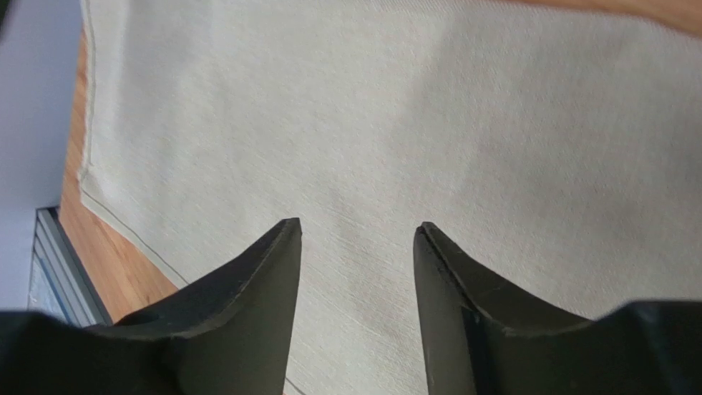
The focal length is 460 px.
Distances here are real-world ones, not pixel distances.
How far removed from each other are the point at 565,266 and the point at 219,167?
0.225m

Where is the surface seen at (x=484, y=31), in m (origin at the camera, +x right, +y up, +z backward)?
(0.052, 0.065, -0.175)

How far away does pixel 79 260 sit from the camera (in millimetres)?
554

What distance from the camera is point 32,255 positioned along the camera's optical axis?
652 millimetres

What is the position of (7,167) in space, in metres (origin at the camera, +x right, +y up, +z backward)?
(-0.407, 0.035, -0.546)

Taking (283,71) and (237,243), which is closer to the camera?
(283,71)

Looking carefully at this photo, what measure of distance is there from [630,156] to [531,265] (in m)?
0.054

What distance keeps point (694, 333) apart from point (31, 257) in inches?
30.93

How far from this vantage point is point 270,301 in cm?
10.6

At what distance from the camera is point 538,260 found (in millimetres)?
175

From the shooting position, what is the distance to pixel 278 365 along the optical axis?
0.386 feet

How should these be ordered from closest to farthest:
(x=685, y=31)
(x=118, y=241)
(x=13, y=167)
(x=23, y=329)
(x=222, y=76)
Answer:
1. (x=23, y=329)
2. (x=685, y=31)
3. (x=222, y=76)
4. (x=118, y=241)
5. (x=13, y=167)

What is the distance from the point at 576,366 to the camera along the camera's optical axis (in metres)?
0.045

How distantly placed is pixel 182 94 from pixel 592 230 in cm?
28.0

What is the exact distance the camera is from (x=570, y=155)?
16.1cm

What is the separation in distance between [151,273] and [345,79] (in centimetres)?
28.1

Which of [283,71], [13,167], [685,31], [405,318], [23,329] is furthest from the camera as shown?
[13,167]

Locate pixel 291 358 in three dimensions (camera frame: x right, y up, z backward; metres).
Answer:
(-0.036, -0.099, -0.290)

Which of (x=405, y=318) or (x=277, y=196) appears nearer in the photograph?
(x=405, y=318)

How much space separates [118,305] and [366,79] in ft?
1.268

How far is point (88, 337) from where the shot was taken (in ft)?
0.141

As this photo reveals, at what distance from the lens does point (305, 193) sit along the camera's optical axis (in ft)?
0.846
